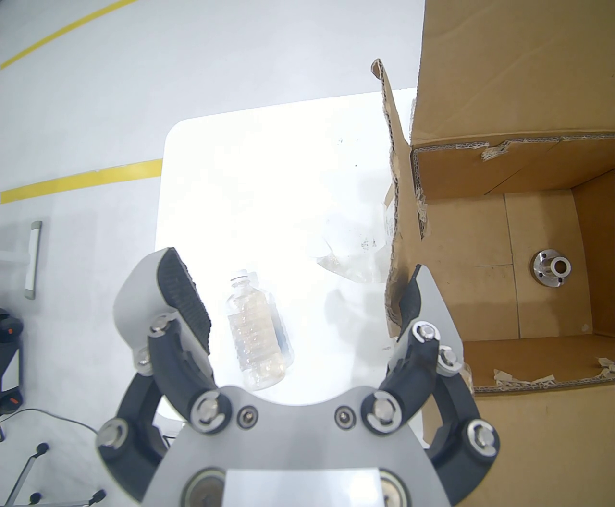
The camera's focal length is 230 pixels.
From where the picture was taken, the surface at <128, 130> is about 1285 mm away.
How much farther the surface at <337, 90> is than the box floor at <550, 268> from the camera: 772 mm.
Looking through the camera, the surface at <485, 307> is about 332 mm away.
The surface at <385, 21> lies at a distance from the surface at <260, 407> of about 1647 mm.
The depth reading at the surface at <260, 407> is 63 mm.
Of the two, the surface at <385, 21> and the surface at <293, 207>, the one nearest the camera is the surface at <293, 207>.
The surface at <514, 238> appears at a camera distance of 334 mm.
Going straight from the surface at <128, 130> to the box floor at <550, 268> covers 1851 mm.
